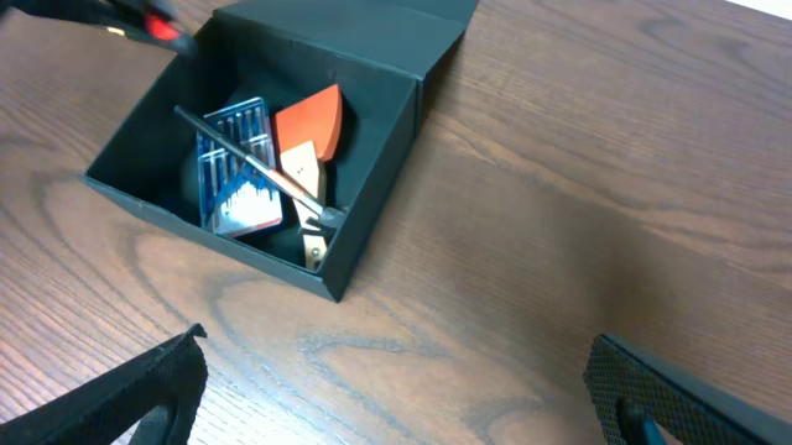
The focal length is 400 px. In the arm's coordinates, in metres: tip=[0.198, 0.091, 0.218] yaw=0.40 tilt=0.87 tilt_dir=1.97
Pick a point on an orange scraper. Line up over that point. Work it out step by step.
Orange scraper: pixel (309, 121)
Where the gripper would land: (393, 398)
Offset right in the image ≈ -0.075 m
Offset up in the image ≈ 0.227 m
Image right, in the arm's axes = (cos(yaw), sin(yaw)) = (cos(0.40), sin(0.40)) = (0.921, 0.389)
Image up, in the arm's axes = (-sin(yaw), cos(yaw)) = (-0.389, 0.921)
Move = offset right × image right + offset up × image up = -0.075 × (0.921, 0.389) + 0.227 × (-0.389, 0.921) = (-0.157, 0.180) m
Goal = tip + move = (0.198, 0.091) + (-0.157, 0.180) = (0.041, 0.271) m
Length of the move = √((-0.157)² + 0.180²) = 0.239 m
Already lined up (within 0.02 m)? 0.239 ≥ 0.02, so no
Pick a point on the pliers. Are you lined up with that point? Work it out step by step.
Pliers: pixel (141, 19)
Where the gripper would land: (393, 398)
Offset right in the image ≈ -0.162 m
Offset up in the image ≈ 0.217 m
Image right, in the arm's axes = (cos(yaw), sin(yaw)) = (cos(0.40), sin(0.40)) = (0.921, 0.389)
Image up, in the arm's axes = (-sin(yaw), cos(yaw)) = (-0.389, 0.921)
Move = offset right × image right + offset up × image up = -0.162 × (0.921, 0.389) + 0.217 × (-0.389, 0.921) = (-0.234, 0.137) m
Goal = tip + move = (0.198, 0.091) + (-0.234, 0.137) = (-0.036, 0.228) m
Length of the move = √((-0.234)² + 0.137²) = 0.271 m
Lined up (within 0.02 m)? 0.271 ≥ 0.02, so no
